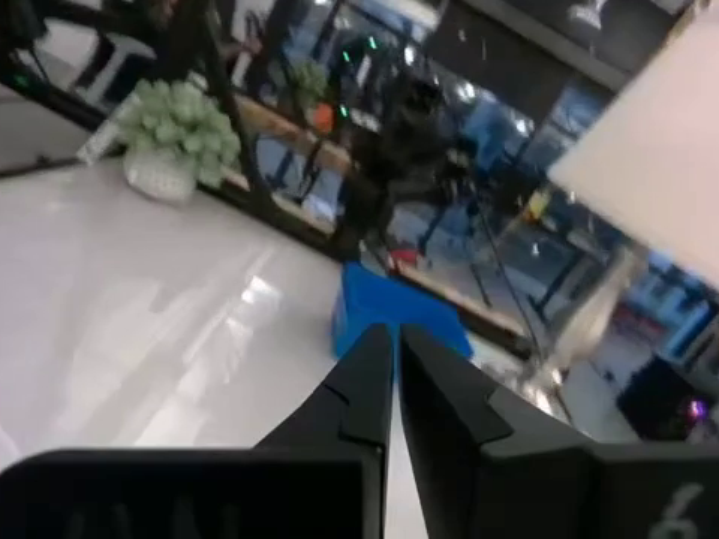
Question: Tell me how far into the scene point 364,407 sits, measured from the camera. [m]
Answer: 0.067

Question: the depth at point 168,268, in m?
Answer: 0.539

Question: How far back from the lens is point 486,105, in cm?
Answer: 289.1

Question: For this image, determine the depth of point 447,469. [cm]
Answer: 7.0

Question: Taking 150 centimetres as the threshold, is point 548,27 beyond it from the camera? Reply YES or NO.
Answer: YES.

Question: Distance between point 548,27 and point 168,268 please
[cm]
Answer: 264.8

